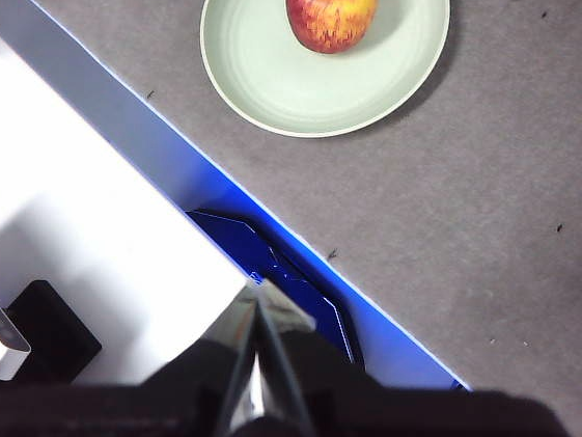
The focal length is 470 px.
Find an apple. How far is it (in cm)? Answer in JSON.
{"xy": [330, 0], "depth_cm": 33.1}
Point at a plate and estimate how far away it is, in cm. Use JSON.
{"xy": [271, 73], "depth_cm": 40.5}
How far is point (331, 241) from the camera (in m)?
0.371
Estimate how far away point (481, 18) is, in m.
0.376
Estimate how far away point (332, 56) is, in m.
0.397
